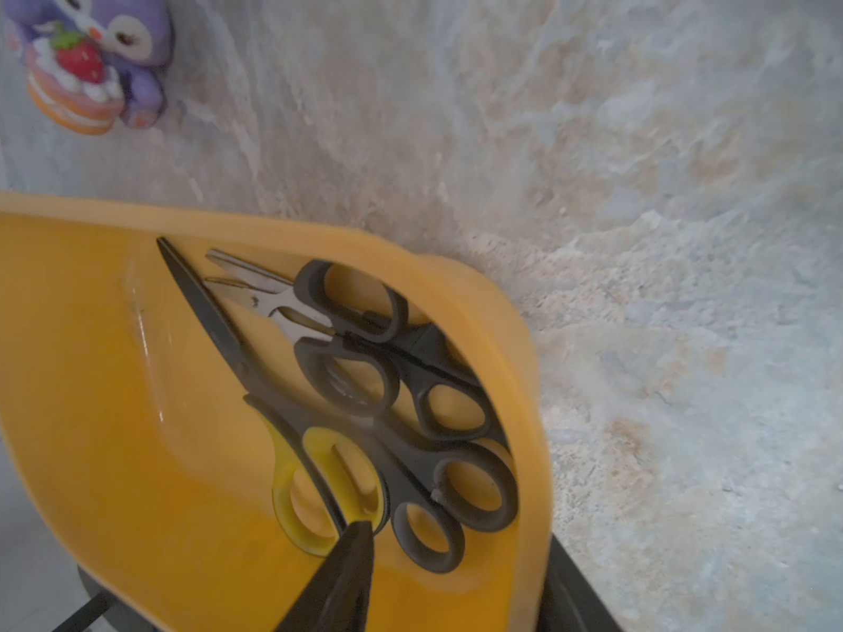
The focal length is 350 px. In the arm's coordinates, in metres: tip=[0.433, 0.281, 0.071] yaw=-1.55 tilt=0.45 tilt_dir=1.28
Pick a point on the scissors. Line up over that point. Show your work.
Scissors: pixel (409, 459)
Going straight down, the gripper lands at: (495, 442)
Error right in the image ≈ -0.035 m
Error up in the image ≈ -0.017 m
Image right, in the arm's axes = (cos(yaw), sin(yaw)) = (cos(-1.55), sin(-1.55)) = (0.021, -1.000)
Image up, in the arm's axes = (-sin(yaw), cos(yaw)) = (1.000, 0.021)
Move = error right * image right + error up * image up = -0.035 * (0.021, -1.000) + (-0.017) * (1.000, 0.021) = (-0.018, 0.035) m
Target = tip + move = (0.433, 0.281) + (-0.018, 0.035) = (0.415, 0.316) m
Length of the move = sqrt((-0.018)^2 + 0.035^2) = 0.039 m
Already lined up (within 0.02 m)? 0.039 >= 0.02, so no
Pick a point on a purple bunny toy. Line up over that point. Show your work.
Purple bunny toy: pixel (128, 27)
Going straight down, the gripper lands at: (495, 442)
Error right in the image ≈ -0.144 m
Error up in the image ≈ 0.136 m
Image right, in the arm's axes = (cos(yaw), sin(yaw)) = (cos(-1.55), sin(-1.55)) = (0.021, -1.000)
Image up, in the arm's axes = (-sin(yaw), cos(yaw)) = (1.000, 0.021)
Move = error right * image right + error up * image up = -0.144 * (0.021, -1.000) + 0.136 * (1.000, 0.021) = (0.133, 0.147) m
Target = tip + move = (0.433, 0.281) + (0.133, 0.147) = (0.566, 0.428) m
Length of the move = sqrt(0.133^2 + 0.147^2) = 0.198 m
Already lined up (within 0.02 m)? 0.198 >= 0.02, so no
